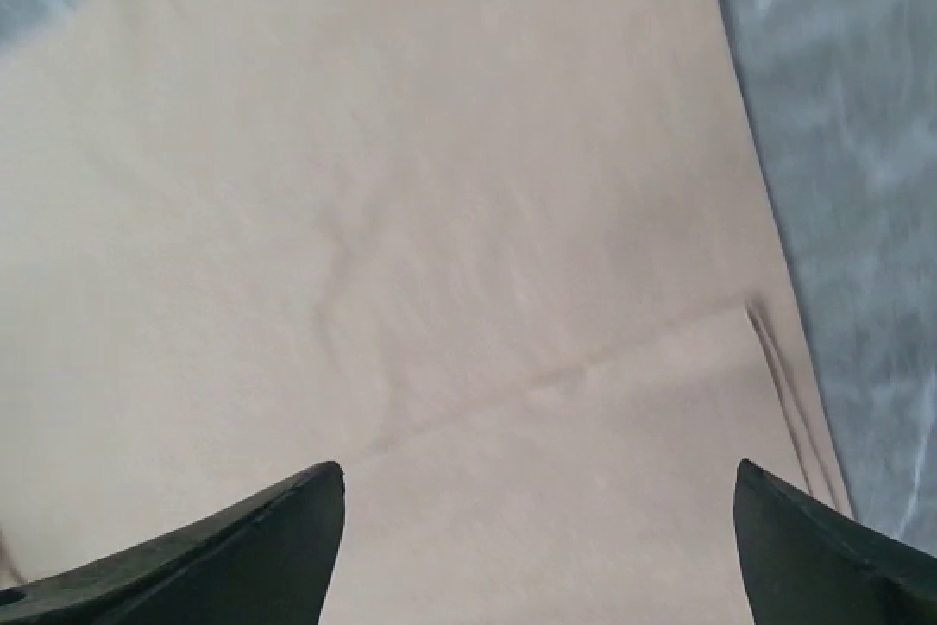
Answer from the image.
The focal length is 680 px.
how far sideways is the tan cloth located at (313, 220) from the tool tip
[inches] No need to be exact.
Something like 4 inches left.
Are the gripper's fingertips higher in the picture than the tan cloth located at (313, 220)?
No.
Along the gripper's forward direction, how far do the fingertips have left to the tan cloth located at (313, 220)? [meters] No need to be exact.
Approximately 0.15 meters.
